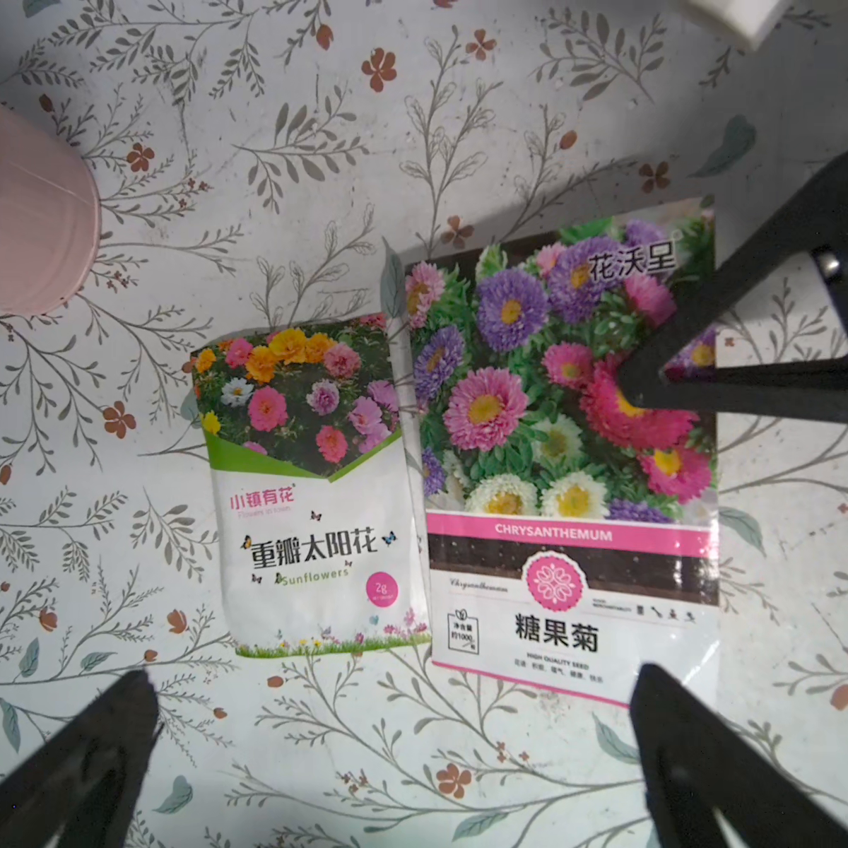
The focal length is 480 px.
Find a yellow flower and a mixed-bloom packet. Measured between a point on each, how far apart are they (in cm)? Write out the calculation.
Yellow flower: pixel (259, 366), depth ≈ 23.0 cm
Mixed-bloom packet: pixel (297, 398), depth ≈ 22.9 cm
Difference in the image plane ≈ 2.3 cm
Depth difference = 23.0 - 22.9 = 0.1 cm
Total distance = sqrt(difference in the image plane^2 + depth difference^2) = sqrt(2.3^2 + 0.1^2) = 2.3 cm
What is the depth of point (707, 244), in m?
0.152
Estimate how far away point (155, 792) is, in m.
0.259
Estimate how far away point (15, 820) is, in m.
0.062
